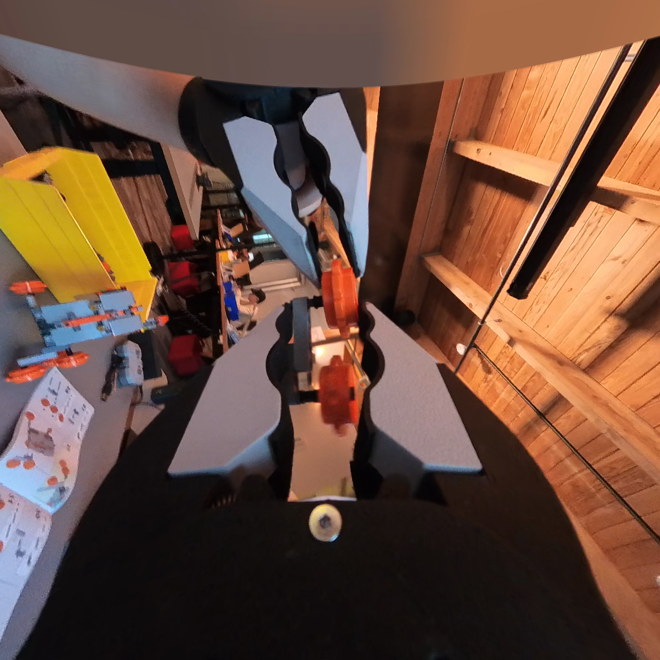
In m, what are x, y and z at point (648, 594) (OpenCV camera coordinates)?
(2.434, 2.016, 2.114)

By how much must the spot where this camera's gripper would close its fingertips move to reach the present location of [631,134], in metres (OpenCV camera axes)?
(1.856, -1.192, 1.551)

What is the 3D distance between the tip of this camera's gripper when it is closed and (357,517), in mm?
113

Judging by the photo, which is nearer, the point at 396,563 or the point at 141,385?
the point at 396,563

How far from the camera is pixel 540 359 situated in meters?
2.33

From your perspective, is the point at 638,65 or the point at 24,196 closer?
the point at 24,196

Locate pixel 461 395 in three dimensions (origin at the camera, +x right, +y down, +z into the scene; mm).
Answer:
(39, 19, 81)

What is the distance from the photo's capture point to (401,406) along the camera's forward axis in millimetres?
78

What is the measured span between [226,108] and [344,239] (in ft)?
0.32

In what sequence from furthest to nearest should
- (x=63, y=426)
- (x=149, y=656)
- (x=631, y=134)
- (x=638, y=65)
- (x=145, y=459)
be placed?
(x=631, y=134)
(x=638, y=65)
(x=63, y=426)
(x=145, y=459)
(x=149, y=656)

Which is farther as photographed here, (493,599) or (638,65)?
(638,65)

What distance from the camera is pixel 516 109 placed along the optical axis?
232.8 cm

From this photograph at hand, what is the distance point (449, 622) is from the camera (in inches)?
1.56

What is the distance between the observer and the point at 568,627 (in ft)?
0.13

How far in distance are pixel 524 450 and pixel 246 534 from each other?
0.06m

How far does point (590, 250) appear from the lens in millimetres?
2027

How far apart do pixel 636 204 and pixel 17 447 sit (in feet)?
8.39

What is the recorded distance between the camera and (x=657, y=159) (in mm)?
1623

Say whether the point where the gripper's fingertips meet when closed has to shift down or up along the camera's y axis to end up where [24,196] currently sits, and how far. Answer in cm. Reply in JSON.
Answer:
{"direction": "up", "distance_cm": 17.2}

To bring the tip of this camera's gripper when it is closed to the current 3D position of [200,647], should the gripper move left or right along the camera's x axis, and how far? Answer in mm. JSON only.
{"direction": "left", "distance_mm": 16}

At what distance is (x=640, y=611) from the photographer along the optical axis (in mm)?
2112

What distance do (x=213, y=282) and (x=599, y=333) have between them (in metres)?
3.73

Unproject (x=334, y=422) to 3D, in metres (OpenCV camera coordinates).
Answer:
(0.002, 0.043, 0.129)

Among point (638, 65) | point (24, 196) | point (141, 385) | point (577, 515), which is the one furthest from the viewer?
point (577, 515)

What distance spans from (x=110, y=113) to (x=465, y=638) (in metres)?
0.36

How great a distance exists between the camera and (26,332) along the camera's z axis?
1.356ft

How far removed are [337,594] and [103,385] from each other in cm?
71.2
